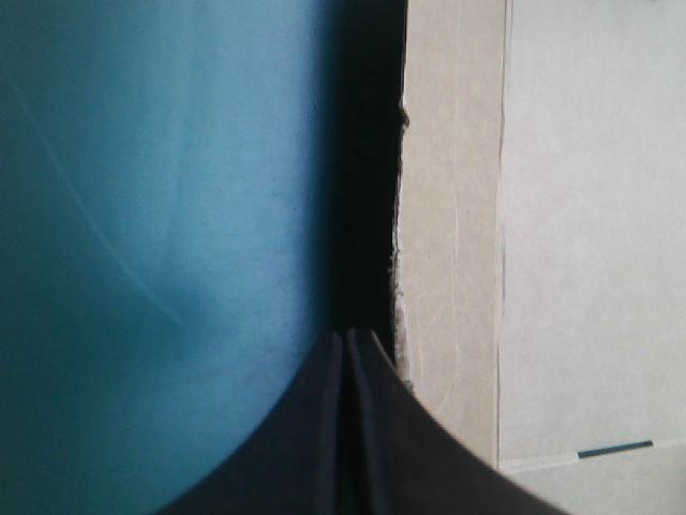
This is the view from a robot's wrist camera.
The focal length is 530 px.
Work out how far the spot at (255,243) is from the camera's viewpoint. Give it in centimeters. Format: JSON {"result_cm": 21.3}
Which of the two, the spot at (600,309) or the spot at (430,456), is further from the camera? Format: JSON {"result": "spot at (600,309)"}
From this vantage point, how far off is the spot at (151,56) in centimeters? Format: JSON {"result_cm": 20.1}
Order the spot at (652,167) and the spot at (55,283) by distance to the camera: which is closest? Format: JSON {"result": "spot at (55,283)"}
